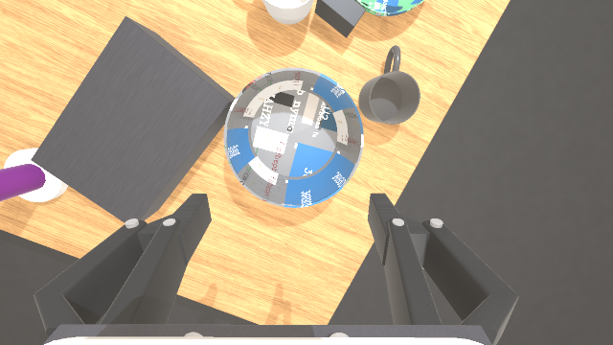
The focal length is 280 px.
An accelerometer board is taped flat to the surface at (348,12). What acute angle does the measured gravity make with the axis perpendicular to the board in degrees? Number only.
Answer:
1
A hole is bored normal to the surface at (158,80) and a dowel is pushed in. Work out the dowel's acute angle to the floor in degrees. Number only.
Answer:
90
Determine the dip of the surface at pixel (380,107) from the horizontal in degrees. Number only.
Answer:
0
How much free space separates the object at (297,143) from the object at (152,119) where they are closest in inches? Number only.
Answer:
0.3
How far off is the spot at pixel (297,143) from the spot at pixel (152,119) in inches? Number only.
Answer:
8.6
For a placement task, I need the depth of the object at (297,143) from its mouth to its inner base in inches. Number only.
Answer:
4.0
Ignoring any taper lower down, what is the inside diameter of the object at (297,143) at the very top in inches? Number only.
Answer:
7.2
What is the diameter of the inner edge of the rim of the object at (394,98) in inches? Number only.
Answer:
2.8
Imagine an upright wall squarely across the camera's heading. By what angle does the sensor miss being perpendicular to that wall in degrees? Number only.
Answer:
13
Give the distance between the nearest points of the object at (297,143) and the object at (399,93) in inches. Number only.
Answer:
1.0
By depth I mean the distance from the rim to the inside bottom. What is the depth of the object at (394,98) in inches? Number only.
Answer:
2.6
